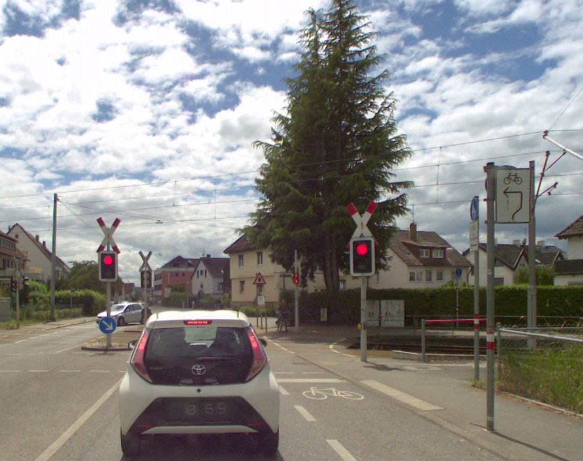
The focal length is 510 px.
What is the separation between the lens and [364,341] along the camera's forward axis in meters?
23.2

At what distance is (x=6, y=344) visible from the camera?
60.5ft

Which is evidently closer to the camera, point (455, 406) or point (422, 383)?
point (455, 406)

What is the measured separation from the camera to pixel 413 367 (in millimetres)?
12377

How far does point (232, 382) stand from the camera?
16.0ft

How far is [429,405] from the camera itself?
7761 mm

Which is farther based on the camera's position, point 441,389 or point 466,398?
point 441,389

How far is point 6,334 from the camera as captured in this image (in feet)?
74.5

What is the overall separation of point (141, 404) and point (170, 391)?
0.31 meters

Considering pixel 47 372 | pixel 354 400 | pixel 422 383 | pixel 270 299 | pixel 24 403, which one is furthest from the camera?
pixel 270 299

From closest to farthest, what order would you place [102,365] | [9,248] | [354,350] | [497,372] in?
[497,372], [102,365], [354,350], [9,248]

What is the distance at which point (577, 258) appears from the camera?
40600 mm

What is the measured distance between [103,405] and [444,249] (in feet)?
202

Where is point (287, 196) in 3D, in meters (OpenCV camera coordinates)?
(-0.43, -1.56, 25.89)

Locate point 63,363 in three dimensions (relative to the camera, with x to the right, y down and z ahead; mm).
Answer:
(-5872, 3315, 12125)

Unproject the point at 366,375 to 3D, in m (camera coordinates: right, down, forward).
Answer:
(1.49, 2.99, 10.91)

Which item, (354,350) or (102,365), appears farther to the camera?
(354,350)

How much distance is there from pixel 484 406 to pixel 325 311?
67.4 feet

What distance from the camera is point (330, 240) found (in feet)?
96.0

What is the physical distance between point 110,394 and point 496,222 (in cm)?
614

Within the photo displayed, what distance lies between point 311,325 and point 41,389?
21088 millimetres

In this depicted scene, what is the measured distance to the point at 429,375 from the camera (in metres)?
10.9

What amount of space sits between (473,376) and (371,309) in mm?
17134
